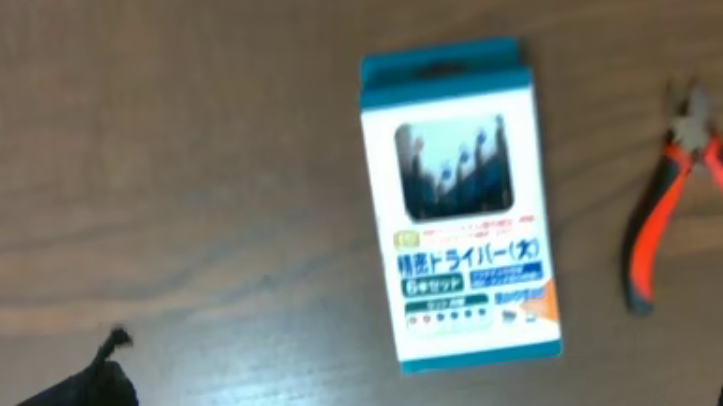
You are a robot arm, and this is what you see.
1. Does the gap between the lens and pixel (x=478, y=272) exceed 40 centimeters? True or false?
false
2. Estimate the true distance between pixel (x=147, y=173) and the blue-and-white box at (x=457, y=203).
15.1 centimeters
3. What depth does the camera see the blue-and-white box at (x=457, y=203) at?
27.8 centimeters
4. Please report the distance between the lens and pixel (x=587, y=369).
29.2 centimeters
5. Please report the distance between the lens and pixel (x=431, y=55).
28.0 centimeters
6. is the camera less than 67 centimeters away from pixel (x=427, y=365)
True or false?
true
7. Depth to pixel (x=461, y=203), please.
27.8 centimeters
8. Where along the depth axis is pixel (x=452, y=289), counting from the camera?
27.2 centimeters
